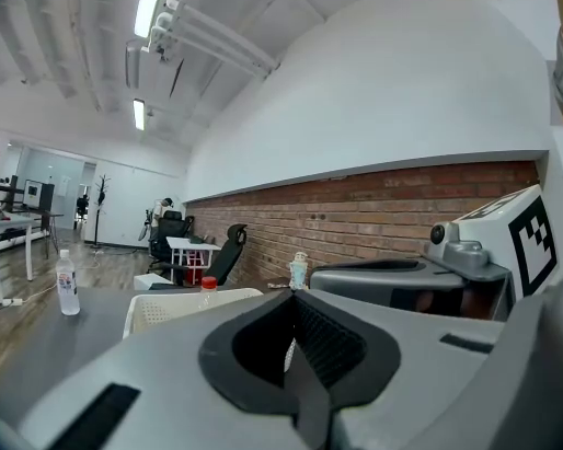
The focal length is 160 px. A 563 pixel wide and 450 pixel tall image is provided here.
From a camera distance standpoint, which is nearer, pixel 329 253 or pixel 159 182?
pixel 329 253

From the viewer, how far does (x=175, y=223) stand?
9.881 ft

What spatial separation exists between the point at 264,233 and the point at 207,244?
1148mm

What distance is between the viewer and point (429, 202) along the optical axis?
0.559 m

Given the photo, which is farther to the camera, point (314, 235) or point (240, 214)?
point (240, 214)

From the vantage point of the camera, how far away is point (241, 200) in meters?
1.784

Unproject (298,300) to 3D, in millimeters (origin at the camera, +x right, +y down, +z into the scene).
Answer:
(11, 49, 103)

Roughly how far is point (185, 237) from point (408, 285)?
3.834m

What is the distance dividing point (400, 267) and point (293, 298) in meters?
0.098

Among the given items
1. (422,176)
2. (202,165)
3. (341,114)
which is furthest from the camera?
(202,165)

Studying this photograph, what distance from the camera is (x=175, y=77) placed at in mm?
1447

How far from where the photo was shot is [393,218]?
0.679 metres

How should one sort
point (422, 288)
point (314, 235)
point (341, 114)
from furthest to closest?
point (314, 235), point (341, 114), point (422, 288)

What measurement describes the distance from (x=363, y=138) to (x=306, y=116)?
19.57 inches

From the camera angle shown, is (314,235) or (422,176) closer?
(422,176)

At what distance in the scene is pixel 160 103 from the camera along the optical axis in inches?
91.97

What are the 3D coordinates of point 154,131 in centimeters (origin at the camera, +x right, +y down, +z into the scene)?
(-352.8, -247.3, 352.3)

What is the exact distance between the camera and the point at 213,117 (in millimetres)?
2900

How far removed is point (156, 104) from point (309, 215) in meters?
3.700

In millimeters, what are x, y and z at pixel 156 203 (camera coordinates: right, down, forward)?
(-3225, -502, 3683)

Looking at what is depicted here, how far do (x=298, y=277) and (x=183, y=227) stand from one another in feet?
10.087

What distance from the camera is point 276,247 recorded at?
4.195 ft

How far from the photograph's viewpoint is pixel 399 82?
0.520m
